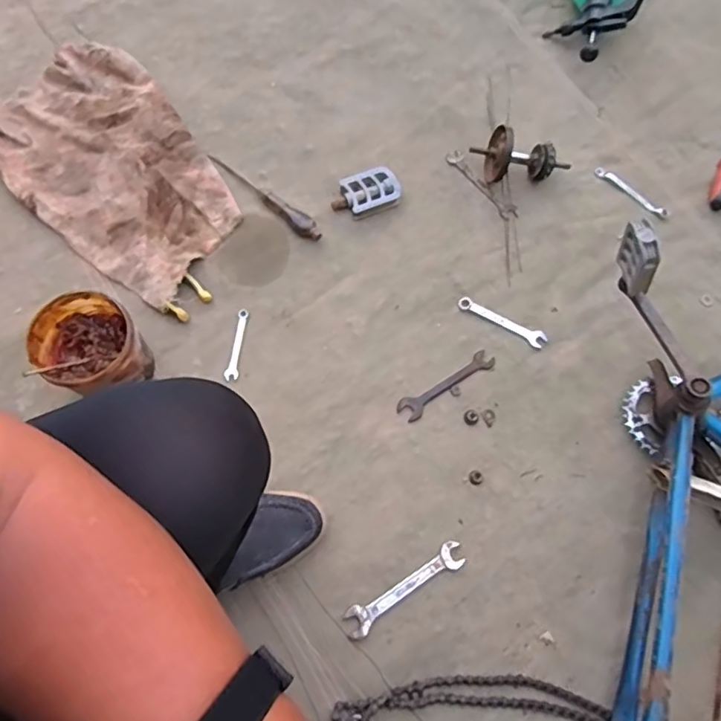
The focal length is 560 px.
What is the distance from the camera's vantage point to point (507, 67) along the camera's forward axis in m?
1.028

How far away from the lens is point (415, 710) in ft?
2.238

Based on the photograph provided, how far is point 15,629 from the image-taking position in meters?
0.217

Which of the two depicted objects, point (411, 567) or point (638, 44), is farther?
point (638, 44)

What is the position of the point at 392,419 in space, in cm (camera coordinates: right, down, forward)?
(4.7, 8.6, 81.4)

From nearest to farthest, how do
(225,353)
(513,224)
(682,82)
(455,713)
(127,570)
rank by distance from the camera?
1. (127,570)
2. (455,713)
3. (225,353)
4. (513,224)
5. (682,82)

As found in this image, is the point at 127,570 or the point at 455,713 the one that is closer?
the point at 127,570

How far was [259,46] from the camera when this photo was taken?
1.026 m

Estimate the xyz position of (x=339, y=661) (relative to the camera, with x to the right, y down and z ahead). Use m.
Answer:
(-0.027, 0.378, 0.704)

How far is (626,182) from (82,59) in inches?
37.09

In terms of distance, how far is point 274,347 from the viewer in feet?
2.758

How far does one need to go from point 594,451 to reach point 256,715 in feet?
2.253

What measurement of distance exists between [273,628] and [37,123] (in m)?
0.878

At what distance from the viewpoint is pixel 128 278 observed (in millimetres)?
851

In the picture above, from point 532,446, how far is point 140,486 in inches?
24.17

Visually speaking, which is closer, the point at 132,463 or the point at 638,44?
the point at 132,463

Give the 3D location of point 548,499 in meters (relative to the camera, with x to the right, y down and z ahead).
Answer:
(0.264, 0.194, 0.785)

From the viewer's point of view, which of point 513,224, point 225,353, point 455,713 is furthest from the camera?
point 513,224

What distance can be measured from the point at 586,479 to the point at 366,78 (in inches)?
30.67

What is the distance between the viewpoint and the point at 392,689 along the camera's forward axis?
27.07 inches

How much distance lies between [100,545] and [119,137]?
2.854 ft

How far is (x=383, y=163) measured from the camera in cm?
95.3

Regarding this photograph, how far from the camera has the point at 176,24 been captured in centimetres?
102.4
